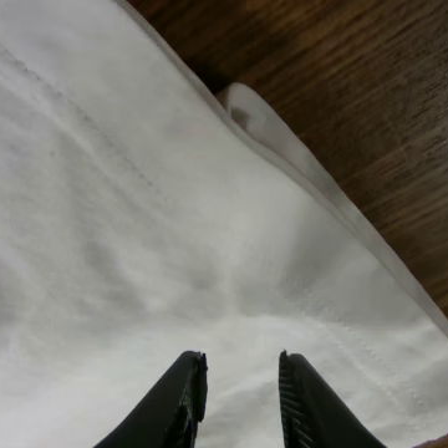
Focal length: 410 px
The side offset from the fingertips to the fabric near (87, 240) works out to four centimetres left.
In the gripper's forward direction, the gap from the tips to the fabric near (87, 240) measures two centimetres.
